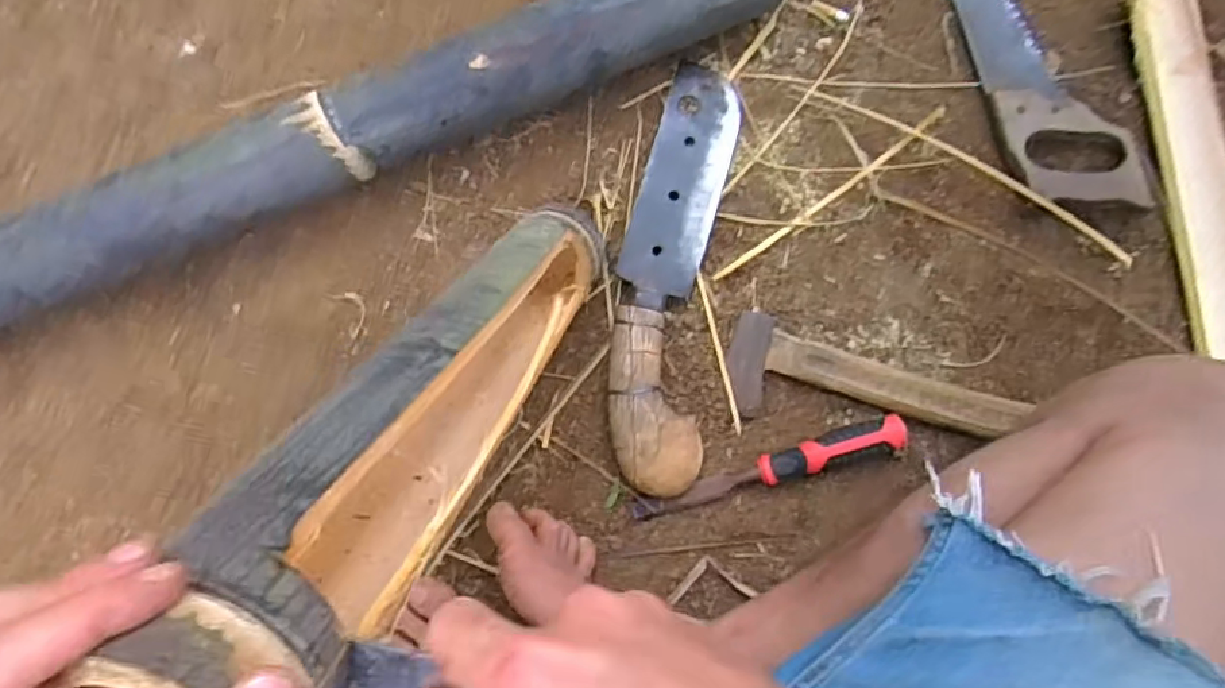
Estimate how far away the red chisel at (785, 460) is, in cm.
64.0
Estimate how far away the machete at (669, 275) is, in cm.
65.7
